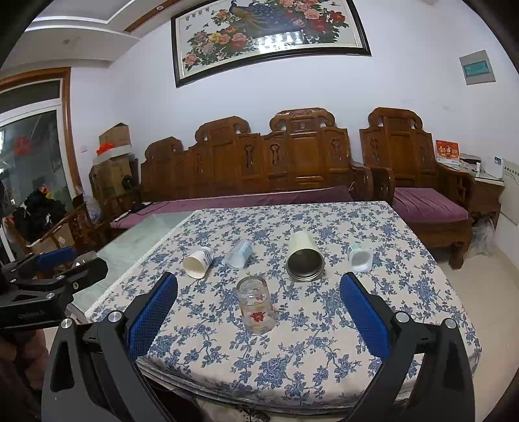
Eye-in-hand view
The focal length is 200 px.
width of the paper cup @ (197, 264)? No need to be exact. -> Roughly 0.06 m
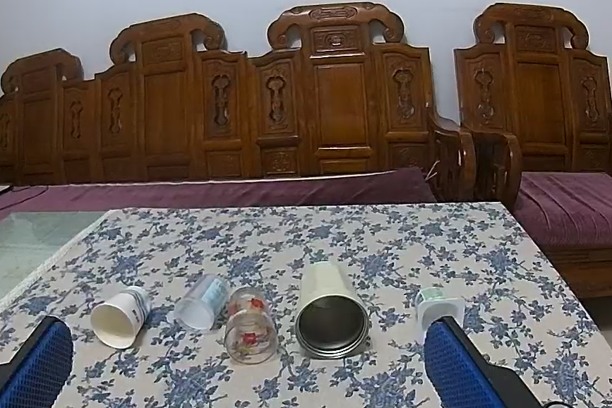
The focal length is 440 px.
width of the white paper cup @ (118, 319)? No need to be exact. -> Roughly 0.06 m
